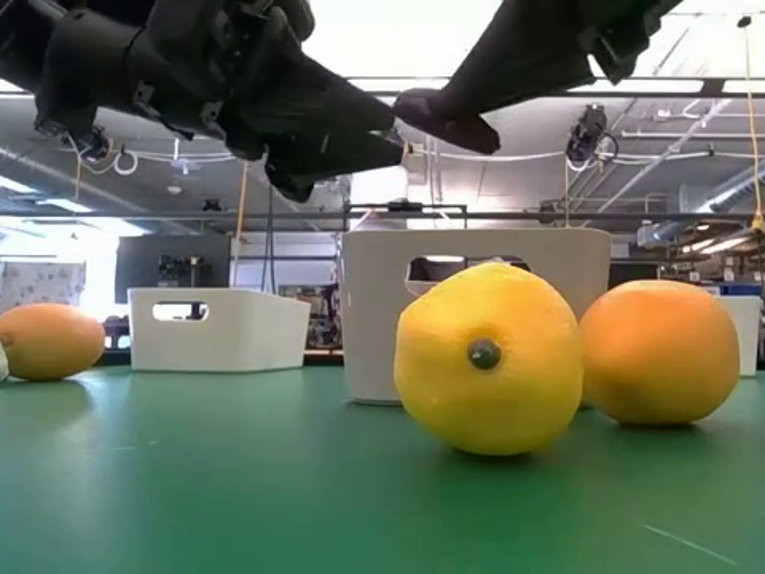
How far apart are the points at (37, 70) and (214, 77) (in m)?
0.174
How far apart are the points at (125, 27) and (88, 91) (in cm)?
4.5
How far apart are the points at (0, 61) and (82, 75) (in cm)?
6.0
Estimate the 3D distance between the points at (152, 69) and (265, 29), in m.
0.082
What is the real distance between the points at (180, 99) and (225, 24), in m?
0.070
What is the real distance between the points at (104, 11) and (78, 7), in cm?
1.7
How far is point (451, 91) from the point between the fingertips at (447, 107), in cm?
1.1
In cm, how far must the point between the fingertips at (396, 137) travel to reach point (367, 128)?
2.8
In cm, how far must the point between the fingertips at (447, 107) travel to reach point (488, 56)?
3.6
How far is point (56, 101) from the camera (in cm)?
31.0
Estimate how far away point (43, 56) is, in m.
0.322
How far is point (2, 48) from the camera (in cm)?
31.4
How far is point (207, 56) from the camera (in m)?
0.259
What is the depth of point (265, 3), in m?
0.303
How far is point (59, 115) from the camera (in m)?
0.315
